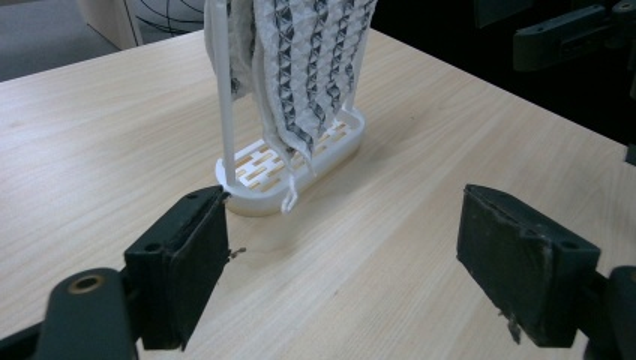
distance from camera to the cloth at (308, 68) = 8.5 inches
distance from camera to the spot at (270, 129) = 8.1 inches
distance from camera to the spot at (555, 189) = 13.4 inches
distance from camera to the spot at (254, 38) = 6.8 inches
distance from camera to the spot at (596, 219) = 12.5 inches
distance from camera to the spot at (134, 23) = 55.8 inches
